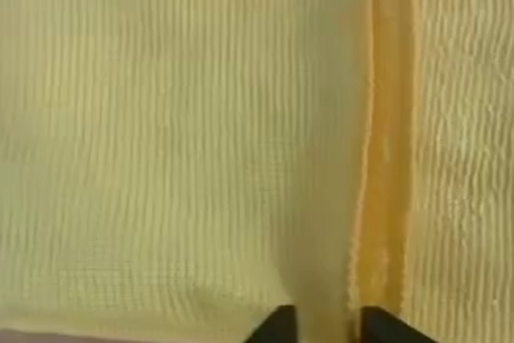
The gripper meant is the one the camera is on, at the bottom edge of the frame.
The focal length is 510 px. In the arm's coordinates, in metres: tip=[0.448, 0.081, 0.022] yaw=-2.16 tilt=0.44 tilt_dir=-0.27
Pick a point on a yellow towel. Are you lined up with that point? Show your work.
Yellow towel: at (234, 138)
Spot straight below the gripper: (343, 323)
Gap right in the picture ≈ -0.027 m
Gap up in the picture ≈ 0.046 m
Picture right, in the arm's axes = (cos(yaw), sin(yaw)) = (cos(-2.16), sin(-2.16)) = (-0.556, -0.831)
Picture up, in the arm's axes = (-sin(yaw), cos(yaw)) = (0.831, -0.556)
Move = gap right × picture right + gap up × picture up = -0.027 × (-0.556, -0.831) + 0.046 × (0.831, -0.556) = (0.053, -0.003) m
Goal = tip + move = (0.448, 0.081) + (0.053, -0.003) = (0.501, 0.078) m
Distance to move = √(0.053² + (-0.003)²) = 0.053 m
Lined up (within 0.02 m)? 0.053 ≥ 0.02, so no
